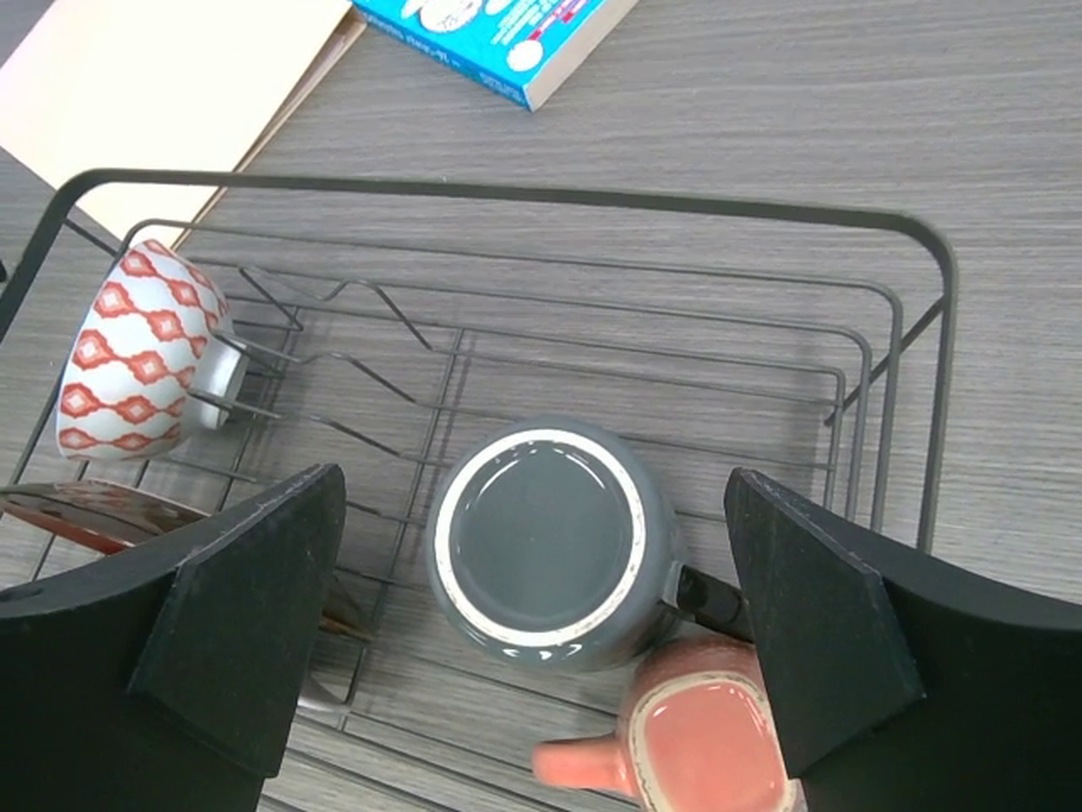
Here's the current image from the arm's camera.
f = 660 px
check: width of the dark grey mug seen at (558,567) < 18 centimetres?
=> yes
Given the dark grey mug seen at (558,567) and the pinkish-brown mug seen at (694,745), return the one closer to the camera.
=> the pinkish-brown mug
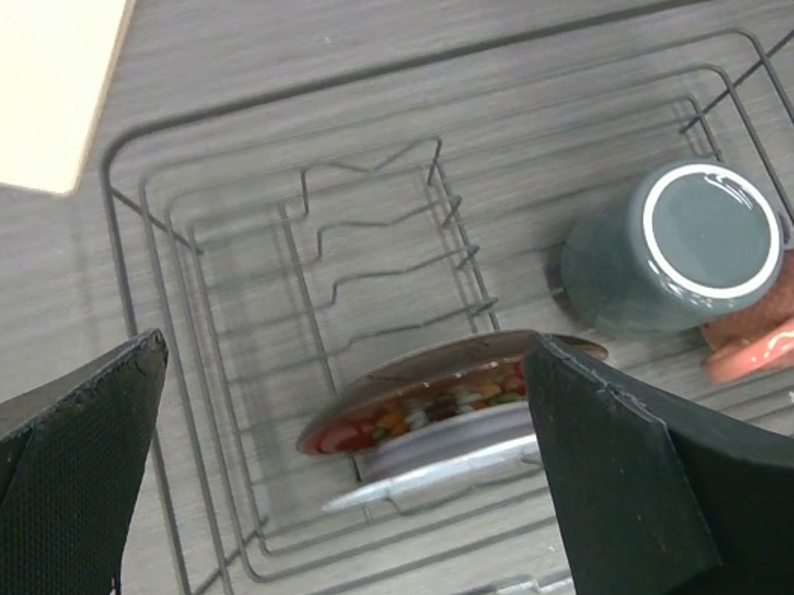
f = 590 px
check: width of the grey mug < 10 centimetres?
=> yes
Given the plate seen at (434,384) and the grey mug, return the one closer to the camera.
=> the plate
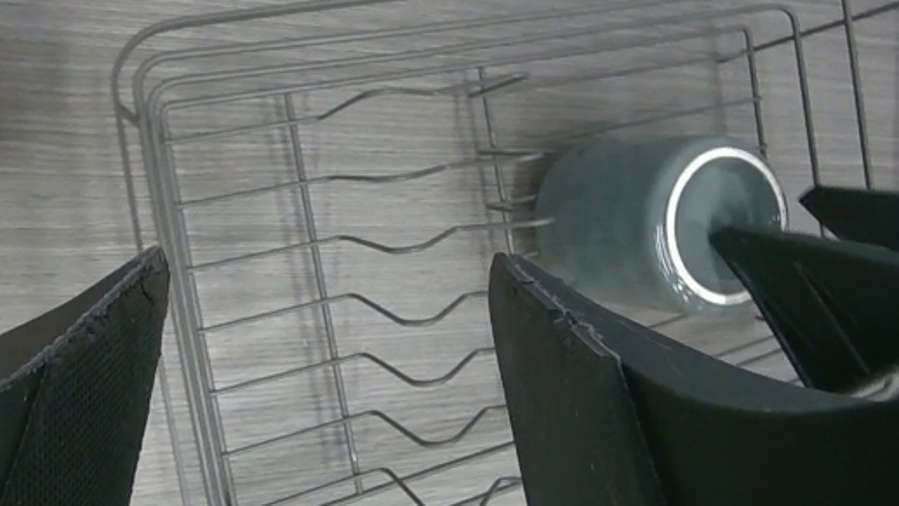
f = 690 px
Given the dark grey mug and the rack, return the one closer to the camera.
=> the dark grey mug
